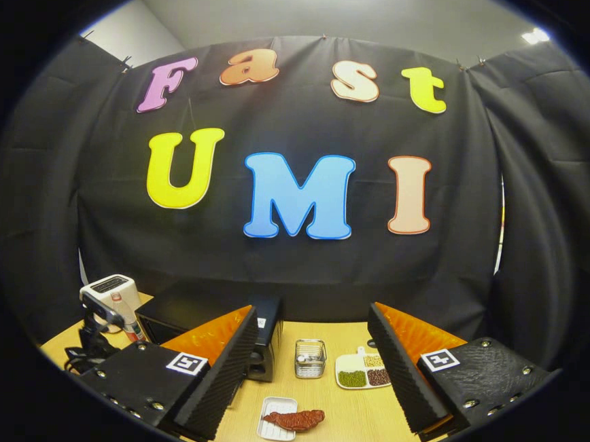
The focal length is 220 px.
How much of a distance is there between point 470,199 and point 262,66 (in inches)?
36.77

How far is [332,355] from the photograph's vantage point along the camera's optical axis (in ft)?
1.610

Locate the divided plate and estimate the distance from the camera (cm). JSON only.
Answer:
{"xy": [363, 370], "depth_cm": 40.4}

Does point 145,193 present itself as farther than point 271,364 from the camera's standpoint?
Yes

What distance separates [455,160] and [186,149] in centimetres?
95.1

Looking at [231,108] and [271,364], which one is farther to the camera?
[231,108]

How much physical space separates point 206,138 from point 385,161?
0.587 m

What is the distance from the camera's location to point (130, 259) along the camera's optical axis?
661mm

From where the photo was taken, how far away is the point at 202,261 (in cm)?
66.1

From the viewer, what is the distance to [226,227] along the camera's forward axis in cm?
65.2

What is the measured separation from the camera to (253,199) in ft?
2.115

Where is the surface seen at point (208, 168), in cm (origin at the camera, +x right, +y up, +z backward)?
(-27.5, 18.7, -62.8)

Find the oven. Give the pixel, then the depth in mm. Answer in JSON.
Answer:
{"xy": [264, 335], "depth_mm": 383}

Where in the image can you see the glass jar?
(310, 358)

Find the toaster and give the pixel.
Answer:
[108,288]

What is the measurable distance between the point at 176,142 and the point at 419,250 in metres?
0.930

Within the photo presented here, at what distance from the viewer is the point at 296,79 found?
23.87 inches

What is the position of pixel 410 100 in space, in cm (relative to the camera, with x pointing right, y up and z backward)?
(42.4, 51.4, -60.4)

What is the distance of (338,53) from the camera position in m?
0.595

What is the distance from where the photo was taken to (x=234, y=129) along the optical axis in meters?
0.622

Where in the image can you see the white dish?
(276,434)
